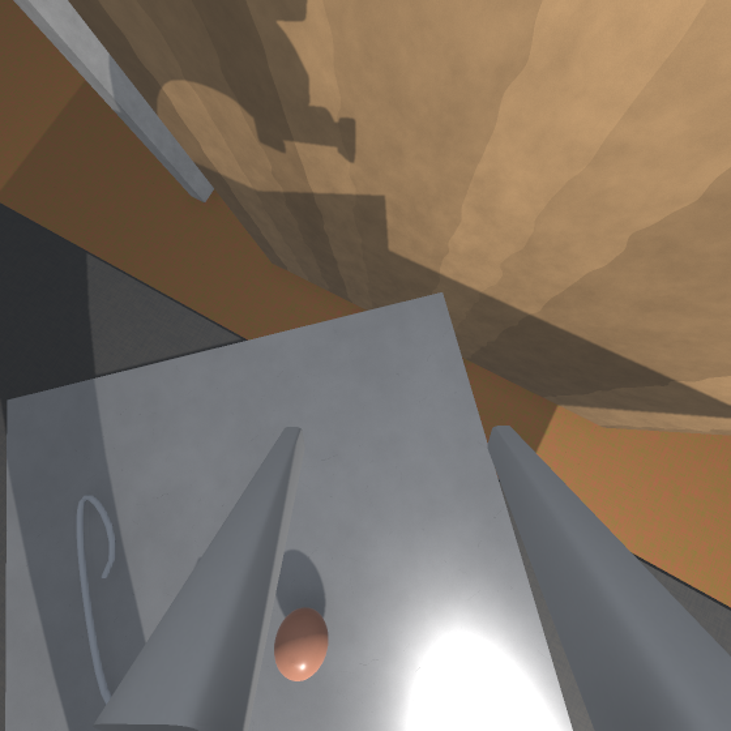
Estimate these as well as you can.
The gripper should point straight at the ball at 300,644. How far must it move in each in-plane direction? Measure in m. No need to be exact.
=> left: 0.06 / down: 0.19
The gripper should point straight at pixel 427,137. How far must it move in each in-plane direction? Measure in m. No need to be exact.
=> right: 0.06 / up: 0.14
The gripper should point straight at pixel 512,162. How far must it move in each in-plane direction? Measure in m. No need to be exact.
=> right: 0.16 / up: 0.11
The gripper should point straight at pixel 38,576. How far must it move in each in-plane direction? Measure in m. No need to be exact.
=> left: 0.31 / down: 0.21
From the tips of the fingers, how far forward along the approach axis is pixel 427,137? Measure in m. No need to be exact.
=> 0.38
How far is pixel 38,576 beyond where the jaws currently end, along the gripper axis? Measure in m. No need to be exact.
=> 0.03
